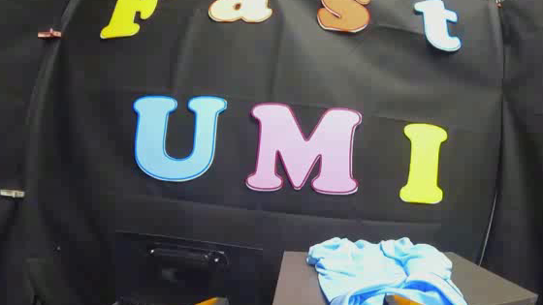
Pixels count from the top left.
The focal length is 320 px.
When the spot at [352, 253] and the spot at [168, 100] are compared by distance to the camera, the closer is the spot at [352, 253].
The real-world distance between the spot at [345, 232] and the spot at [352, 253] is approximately 46 cm.
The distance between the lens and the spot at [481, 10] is 101 cm.
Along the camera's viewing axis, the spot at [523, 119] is 88 cm out.
